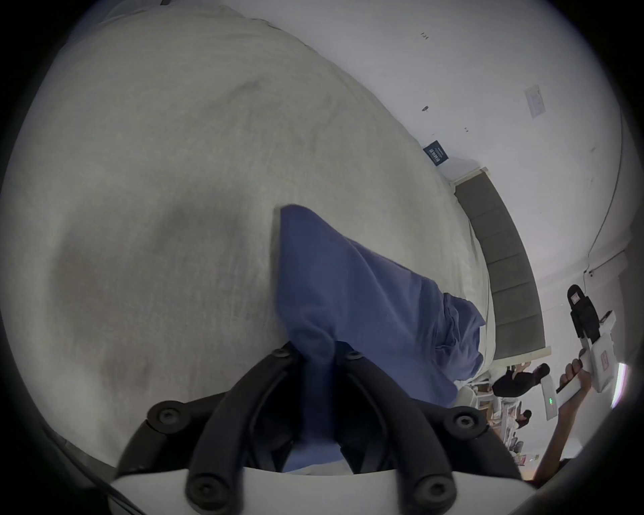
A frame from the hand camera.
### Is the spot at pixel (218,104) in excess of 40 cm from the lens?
no

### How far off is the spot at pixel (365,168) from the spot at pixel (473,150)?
92.7 cm

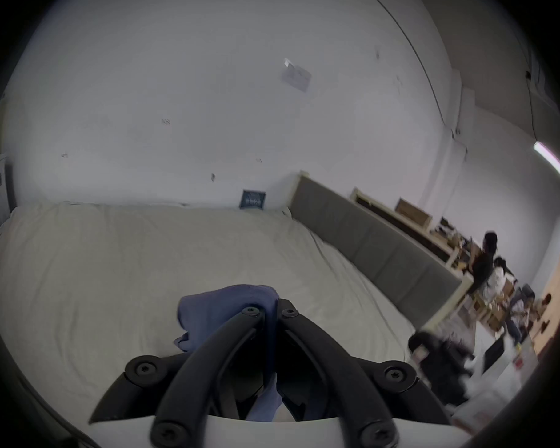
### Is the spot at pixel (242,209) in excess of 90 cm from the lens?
yes

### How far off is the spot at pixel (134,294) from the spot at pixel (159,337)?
16.2 cm

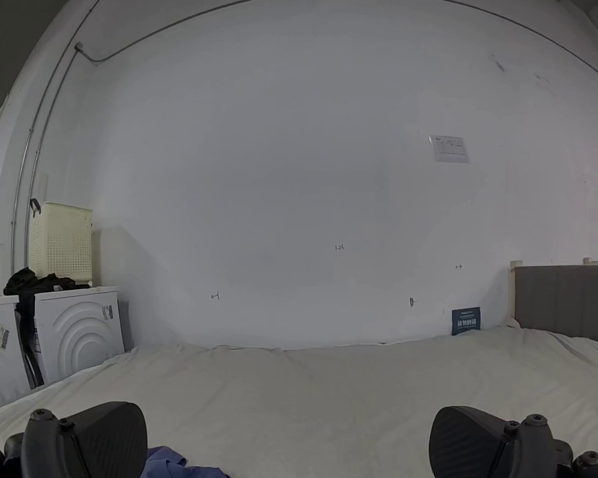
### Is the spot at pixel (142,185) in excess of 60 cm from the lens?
yes

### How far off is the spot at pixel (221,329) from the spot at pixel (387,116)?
131.7 cm

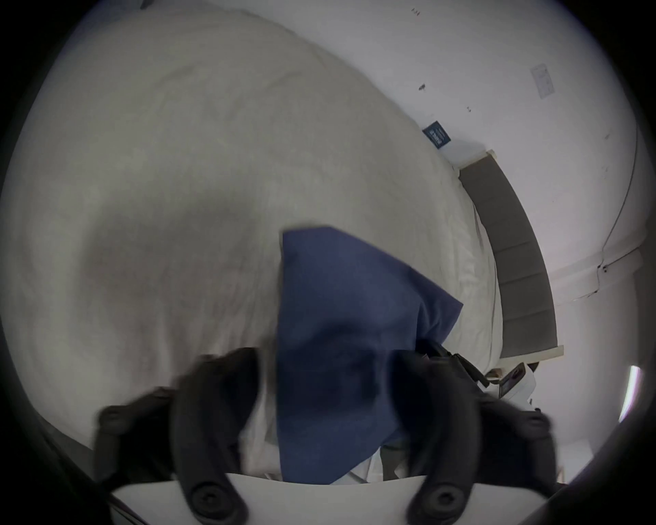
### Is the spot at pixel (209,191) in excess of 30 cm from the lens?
no

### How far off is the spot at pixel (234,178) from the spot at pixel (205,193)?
3.4 cm

